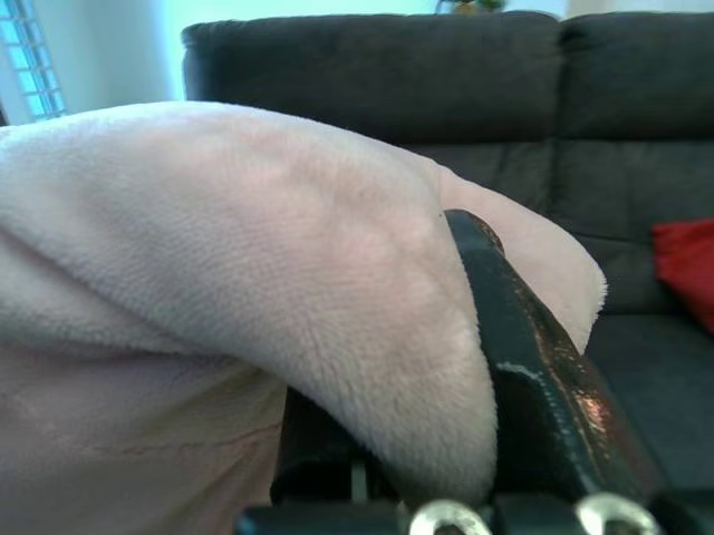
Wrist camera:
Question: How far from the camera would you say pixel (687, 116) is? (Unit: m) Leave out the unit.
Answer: 0.81

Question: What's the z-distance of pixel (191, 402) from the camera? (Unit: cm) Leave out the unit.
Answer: 8

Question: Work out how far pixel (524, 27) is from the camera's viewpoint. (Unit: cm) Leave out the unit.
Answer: 81

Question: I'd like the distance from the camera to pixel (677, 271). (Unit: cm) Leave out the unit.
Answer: 79

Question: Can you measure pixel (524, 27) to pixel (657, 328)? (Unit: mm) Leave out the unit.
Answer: 592

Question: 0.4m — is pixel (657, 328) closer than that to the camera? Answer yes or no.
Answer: No.

